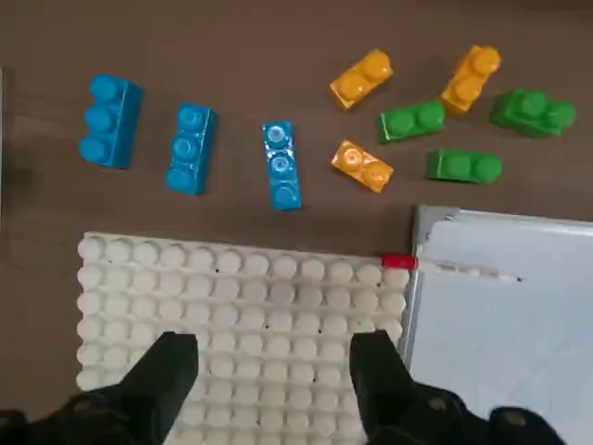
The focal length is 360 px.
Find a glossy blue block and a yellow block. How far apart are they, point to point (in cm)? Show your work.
Glossy blue block: at (192, 143), depth ≈ 37.0 cm
Yellow block: at (372, 71), depth ≈ 35.9 cm
Gap across the image ≈ 19.6 cm
Depth gap = 37.0 - 35.9 = 1.1 cm
Distance = sqrt(gap across the image^2 + depth gap^2) = sqrt(19.6^2 + 1.1^2) = 19.6 cm
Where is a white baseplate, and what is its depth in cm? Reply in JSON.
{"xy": [272, 315], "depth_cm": 41.0}
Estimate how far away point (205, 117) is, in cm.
37.8
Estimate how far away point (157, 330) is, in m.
0.42
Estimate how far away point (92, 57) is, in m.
0.41
